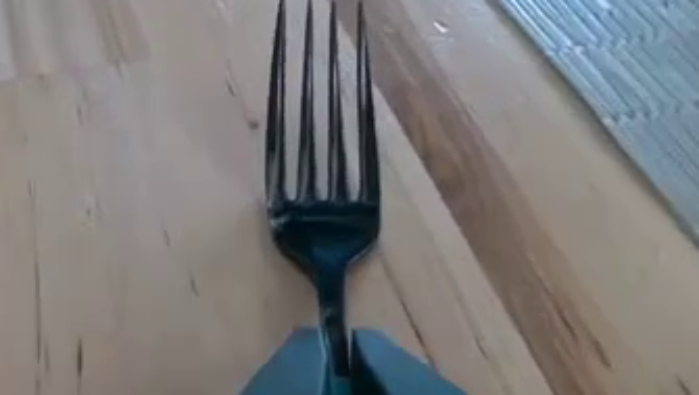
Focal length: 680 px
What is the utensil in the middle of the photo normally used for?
It is normally used for picking up food and eating it.
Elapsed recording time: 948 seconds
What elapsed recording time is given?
The elapsed recording time given is 948 seconds.
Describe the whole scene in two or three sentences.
A dark, shiny fork with four tines points away from the camera above a light wooden surface with visible grain. Two bluish-grey gripper fingers are at the bottom of the view, by the fork's handle. Part of a grey, textured mat-like item shows in the upper right corner.
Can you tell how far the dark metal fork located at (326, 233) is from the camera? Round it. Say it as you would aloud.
Twelve centimetres.
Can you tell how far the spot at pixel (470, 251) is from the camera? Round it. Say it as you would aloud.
Twelve centimetres.
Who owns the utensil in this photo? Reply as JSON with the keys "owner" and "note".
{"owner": null, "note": "The photo can't show who owns it."}
